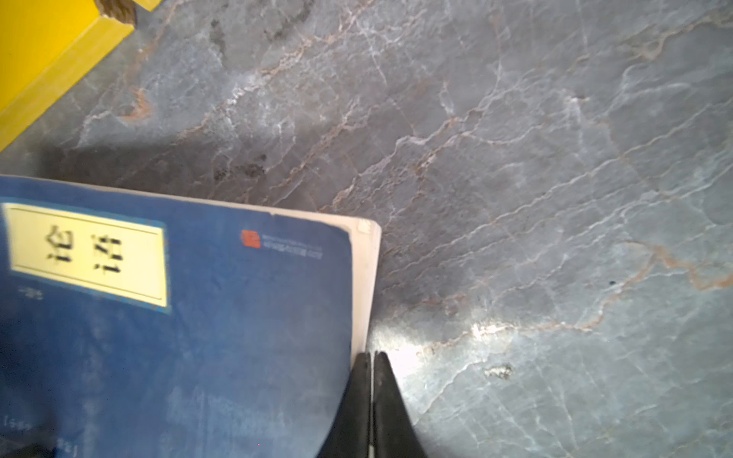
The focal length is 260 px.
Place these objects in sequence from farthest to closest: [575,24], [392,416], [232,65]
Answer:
1. [232,65]
2. [575,24]
3. [392,416]

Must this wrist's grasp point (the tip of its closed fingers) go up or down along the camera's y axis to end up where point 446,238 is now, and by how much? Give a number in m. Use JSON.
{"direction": "up", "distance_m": 0.043}

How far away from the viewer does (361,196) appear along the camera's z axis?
113mm

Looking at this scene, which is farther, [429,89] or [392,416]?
[429,89]

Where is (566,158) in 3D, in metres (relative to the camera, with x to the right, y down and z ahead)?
(0.076, -0.022, 0.099)

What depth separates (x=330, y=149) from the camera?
0.11 meters

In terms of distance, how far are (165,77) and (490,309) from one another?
0.18 meters

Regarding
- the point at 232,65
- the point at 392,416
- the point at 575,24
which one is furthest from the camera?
the point at 232,65

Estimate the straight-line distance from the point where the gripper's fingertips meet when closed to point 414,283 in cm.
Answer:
3.8

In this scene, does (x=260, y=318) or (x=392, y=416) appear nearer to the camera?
(x=392, y=416)

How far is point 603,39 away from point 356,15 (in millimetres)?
92

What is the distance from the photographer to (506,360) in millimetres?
112

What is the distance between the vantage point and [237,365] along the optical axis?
10.1cm

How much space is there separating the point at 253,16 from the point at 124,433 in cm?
18.0

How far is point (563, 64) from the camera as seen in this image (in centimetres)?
9.5

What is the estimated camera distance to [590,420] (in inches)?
4.33

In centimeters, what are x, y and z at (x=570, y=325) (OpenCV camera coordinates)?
(8.3, 4.1, 10.6)

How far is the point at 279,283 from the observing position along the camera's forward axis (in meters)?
0.10

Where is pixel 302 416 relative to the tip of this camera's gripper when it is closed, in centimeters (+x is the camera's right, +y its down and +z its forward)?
(-2.4, 1.9, 0.3)

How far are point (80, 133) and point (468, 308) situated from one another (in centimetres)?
20.9

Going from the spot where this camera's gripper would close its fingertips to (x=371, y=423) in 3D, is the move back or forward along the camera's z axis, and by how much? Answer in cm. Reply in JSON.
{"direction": "back", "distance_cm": 2.7}

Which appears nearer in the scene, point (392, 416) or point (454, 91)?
point (392, 416)

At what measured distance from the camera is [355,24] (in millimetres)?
105

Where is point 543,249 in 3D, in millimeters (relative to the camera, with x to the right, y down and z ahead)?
(70, 11, 104)

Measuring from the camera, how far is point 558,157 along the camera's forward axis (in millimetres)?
99

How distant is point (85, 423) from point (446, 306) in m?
0.17
